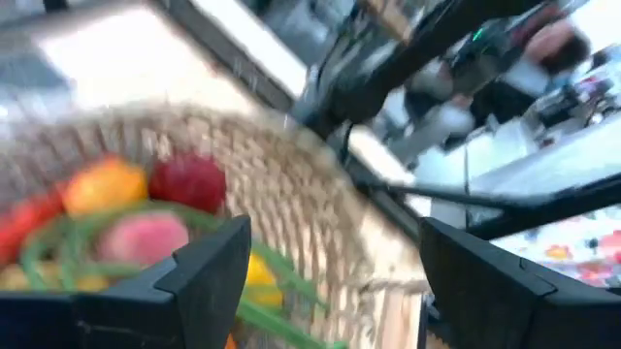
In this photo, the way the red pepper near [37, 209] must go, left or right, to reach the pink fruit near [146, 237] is right.
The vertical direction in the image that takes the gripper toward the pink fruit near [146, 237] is down.
